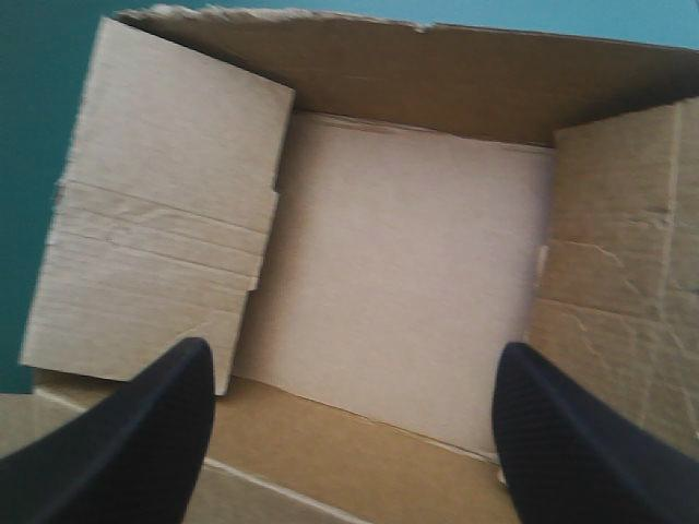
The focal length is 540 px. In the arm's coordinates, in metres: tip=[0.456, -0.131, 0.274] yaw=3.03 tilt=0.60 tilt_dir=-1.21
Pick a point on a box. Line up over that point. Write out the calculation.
Box: pixel (397, 270)
Where the gripper would land: (452, 350)
Offset right in the picture ≈ -0.032 m
Offset up in the picture ≈ 0.047 m
Picture right, in the arm's axes = (cos(yaw), sin(yaw)) = (cos(3.03), sin(3.03)) = (-0.994, 0.111)
Picture up, in the arm's axes = (-sin(yaw), cos(yaw)) = (-0.111, -0.994)
Move = offset right × picture right + offset up × picture up = -0.032 × (-0.994, 0.111) + 0.047 × (-0.111, -0.994) = (0.027, -0.050) m
New position = tip + move = (0.456, -0.131) + (0.027, -0.050) = (0.483, -0.181) m
Distance to move = √(0.027² + (-0.050)²) = 0.057 m
Lined up to begin with (within 0.02 m)? 0.057 ≥ 0.02, so no
